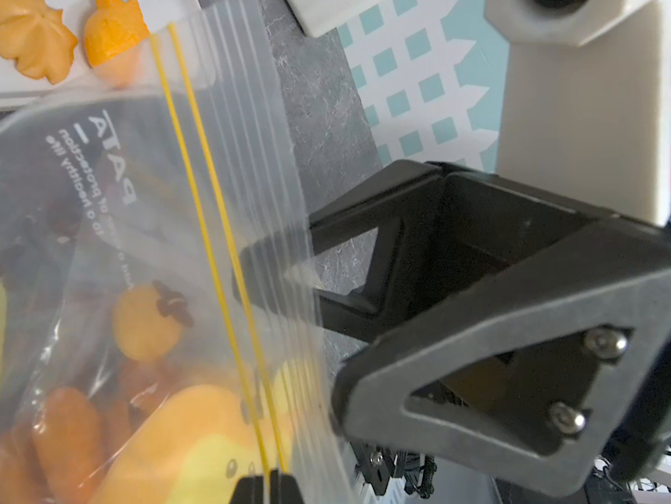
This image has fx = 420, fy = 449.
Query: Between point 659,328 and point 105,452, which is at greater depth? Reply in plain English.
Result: Point 105,452 lies farther out.
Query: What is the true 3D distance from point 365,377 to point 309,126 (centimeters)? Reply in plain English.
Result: The distance is about 39.0 cm.
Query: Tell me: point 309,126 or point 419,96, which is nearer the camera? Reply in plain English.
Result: Point 309,126 is in front.
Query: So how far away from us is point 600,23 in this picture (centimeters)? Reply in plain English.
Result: Approximately 11.7 cm.
